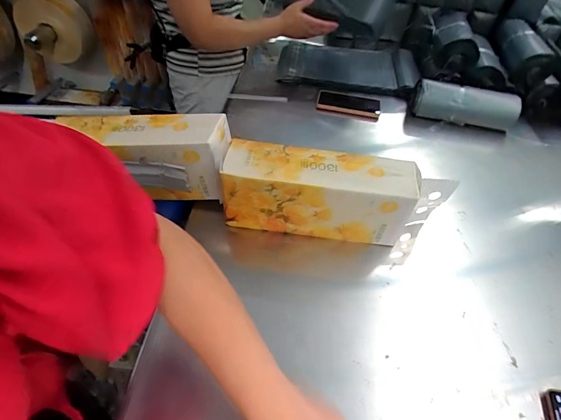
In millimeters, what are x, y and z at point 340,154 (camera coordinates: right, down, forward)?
(99, -91, 539)

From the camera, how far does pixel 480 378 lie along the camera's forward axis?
446 mm

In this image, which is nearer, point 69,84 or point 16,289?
point 16,289

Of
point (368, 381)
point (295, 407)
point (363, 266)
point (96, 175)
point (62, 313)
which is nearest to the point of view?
point (62, 313)

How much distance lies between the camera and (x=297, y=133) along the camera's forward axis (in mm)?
898

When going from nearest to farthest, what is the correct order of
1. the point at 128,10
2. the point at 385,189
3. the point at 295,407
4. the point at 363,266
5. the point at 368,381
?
the point at 295,407, the point at 368,381, the point at 385,189, the point at 363,266, the point at 128,10

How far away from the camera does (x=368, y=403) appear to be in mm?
412

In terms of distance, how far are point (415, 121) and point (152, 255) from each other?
2.762ft

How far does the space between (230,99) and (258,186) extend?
45.7 centimetres

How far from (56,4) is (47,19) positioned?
0.320 feet

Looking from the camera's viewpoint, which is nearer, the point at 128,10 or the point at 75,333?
the point at 75,333

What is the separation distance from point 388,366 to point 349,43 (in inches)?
47.63

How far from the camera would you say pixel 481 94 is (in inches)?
33.46

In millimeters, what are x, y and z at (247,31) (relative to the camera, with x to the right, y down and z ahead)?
(-80, -442, 808)

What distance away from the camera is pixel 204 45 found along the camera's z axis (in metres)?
0.87

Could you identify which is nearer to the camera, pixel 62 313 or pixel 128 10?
pixel 62 313

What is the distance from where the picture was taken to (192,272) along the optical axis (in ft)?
1.06

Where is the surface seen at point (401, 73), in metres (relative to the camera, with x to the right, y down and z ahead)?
(0.441, -0.499, 1.187)

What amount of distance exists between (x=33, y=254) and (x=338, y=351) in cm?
38.0

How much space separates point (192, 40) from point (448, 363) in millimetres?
844

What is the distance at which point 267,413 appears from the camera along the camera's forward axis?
0.967 ft

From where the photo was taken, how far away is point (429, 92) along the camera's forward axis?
2.879 ft

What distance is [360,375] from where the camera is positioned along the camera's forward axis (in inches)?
17.04
